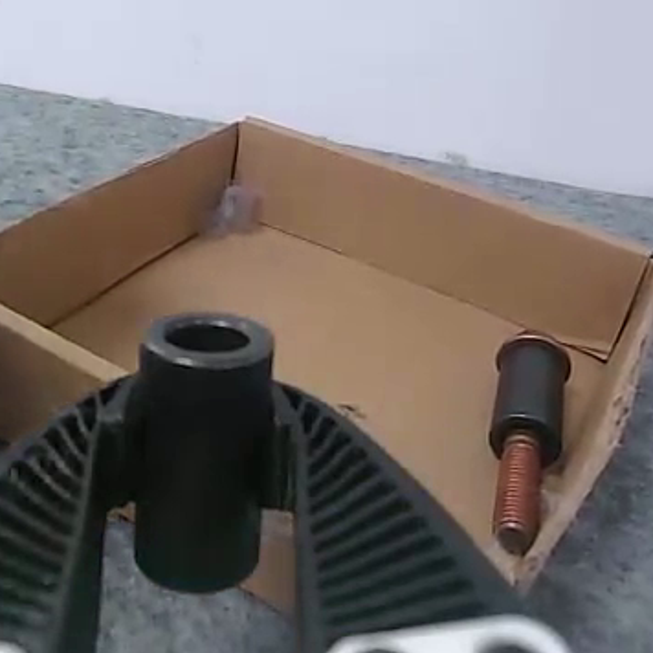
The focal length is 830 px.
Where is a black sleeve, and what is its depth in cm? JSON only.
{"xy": [202, 446], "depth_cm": 11.2}
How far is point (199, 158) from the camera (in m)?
0.291
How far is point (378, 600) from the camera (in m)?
0.079
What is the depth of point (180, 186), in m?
0.287
